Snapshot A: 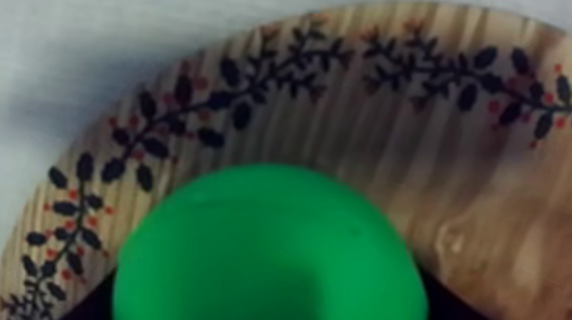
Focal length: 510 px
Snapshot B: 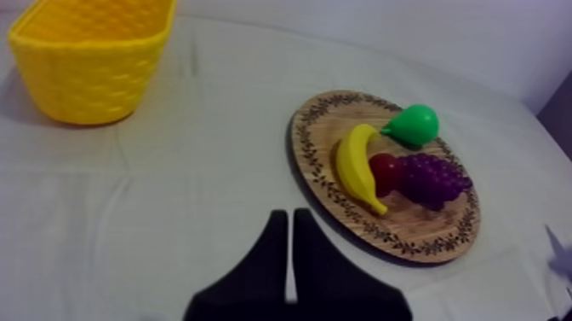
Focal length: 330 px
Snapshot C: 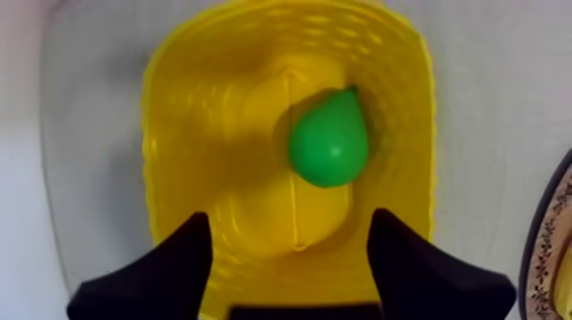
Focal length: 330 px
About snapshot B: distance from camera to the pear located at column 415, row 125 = 19.5 inches.
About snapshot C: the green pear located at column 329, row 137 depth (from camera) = 8.9 inches.
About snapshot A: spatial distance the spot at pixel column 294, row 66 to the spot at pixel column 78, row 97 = 2.9 inches.
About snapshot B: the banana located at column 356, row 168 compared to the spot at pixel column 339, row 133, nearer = The banana located at column 356, row 168.
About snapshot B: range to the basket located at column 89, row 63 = 11.0 inches.
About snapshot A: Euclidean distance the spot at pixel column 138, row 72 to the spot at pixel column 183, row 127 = 1.1 inches.
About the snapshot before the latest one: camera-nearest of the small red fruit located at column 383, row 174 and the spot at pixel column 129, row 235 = The spot at pixel column 129, row 235.
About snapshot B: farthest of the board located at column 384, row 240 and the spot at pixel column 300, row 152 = The spot at pixel column 300, row 152.
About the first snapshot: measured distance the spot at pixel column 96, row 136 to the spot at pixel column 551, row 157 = 5.6 inches.
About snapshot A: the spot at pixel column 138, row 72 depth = 6.2 inches.
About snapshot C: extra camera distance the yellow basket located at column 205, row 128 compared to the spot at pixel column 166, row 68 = 2.6 inches.
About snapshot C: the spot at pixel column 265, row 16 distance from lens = 7.9 inches.
